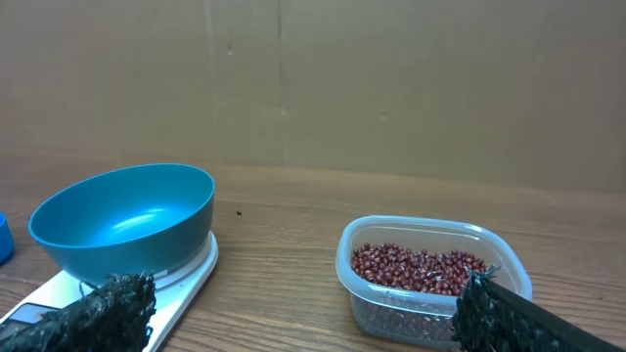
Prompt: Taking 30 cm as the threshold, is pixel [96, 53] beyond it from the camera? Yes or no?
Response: yes

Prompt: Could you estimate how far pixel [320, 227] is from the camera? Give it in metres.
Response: Roughly 0.453 m from the viewpoint.

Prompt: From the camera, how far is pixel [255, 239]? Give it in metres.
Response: 0.428 m from the camera.

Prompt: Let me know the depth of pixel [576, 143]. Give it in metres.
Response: Around 0.532 m.

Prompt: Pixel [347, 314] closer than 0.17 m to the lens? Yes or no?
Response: no

